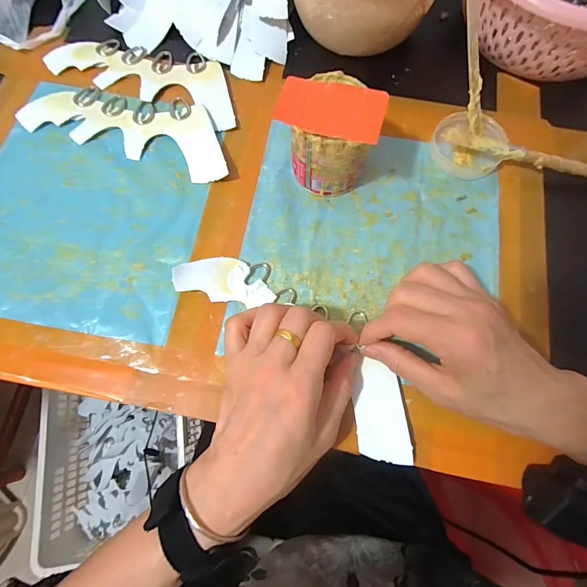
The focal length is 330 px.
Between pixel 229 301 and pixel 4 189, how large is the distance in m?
0.249

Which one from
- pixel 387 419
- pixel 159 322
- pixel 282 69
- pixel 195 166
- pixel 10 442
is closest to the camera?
pixel 387 419

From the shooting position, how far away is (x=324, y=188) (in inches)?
11.49

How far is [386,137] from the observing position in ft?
1.060

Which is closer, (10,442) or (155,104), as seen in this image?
(155,104)

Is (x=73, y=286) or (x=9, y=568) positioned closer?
(x=73, y=286)

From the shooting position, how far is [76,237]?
30.0 cm

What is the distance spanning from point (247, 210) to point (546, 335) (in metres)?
0.274

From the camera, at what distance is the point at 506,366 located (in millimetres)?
195

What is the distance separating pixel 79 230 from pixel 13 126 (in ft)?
0.482

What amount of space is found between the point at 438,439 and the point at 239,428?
0.488ft

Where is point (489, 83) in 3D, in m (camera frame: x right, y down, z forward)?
(0.205, -0.220, 0.343)

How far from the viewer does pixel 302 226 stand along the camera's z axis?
0.297 metres

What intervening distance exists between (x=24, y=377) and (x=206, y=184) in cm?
22.1

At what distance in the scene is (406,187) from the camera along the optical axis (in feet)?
0.995

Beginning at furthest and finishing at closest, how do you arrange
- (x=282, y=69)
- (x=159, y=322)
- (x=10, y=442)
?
1. (x=10, y=442)
2. (x=282, y=69)
3. (x=159, y=322)

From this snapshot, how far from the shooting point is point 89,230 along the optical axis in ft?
0.993

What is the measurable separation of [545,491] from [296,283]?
22.2 cm

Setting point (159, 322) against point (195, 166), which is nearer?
point (159, 322)

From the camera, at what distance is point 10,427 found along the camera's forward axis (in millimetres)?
820

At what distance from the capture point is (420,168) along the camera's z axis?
31.1 centimetres

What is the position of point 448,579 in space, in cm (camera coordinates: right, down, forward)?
(14.5, 26.9, 30.7)

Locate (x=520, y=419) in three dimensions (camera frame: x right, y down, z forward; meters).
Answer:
(0.139, 0.077, 0.200)
